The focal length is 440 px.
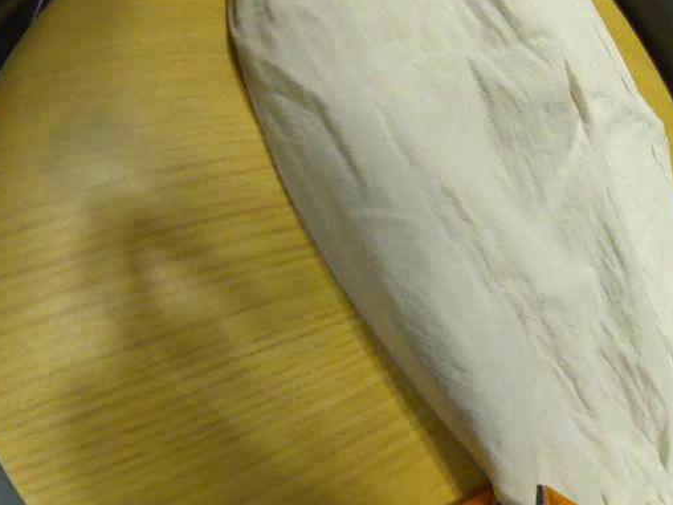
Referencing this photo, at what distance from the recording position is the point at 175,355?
3.56 inches

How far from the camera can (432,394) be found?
11.5 cm

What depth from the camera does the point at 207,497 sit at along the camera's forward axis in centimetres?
8.1

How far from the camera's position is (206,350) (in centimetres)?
9.4

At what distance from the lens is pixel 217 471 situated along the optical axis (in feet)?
0.28

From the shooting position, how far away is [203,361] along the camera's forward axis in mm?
93

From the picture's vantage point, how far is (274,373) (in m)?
0.10

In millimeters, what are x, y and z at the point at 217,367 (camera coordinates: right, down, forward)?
(-29, 28, 94)

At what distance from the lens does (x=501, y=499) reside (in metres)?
0.10

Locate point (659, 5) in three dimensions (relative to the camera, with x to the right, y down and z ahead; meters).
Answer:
(0.461, -0.527, 0.463)

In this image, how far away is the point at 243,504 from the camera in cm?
8.4
